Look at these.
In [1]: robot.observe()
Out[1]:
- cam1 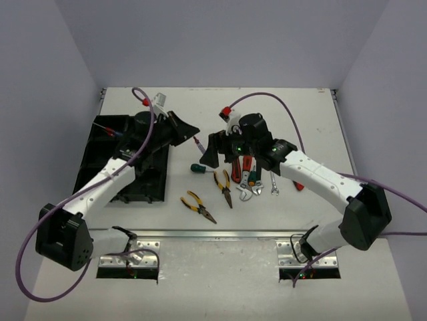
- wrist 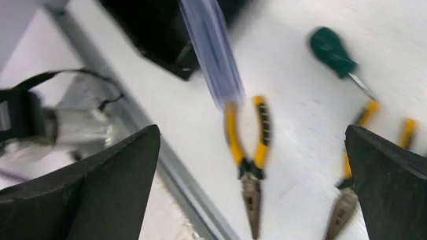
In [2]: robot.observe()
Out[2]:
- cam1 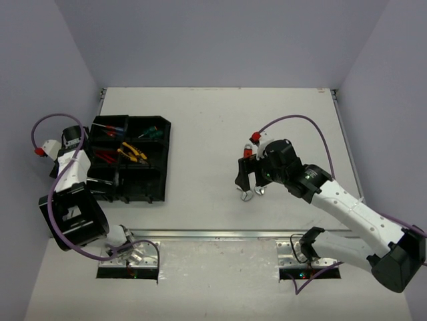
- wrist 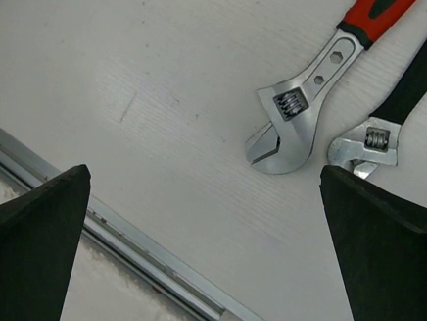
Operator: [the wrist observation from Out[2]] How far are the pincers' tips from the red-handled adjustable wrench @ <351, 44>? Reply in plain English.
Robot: 7.3 inches, roughly.
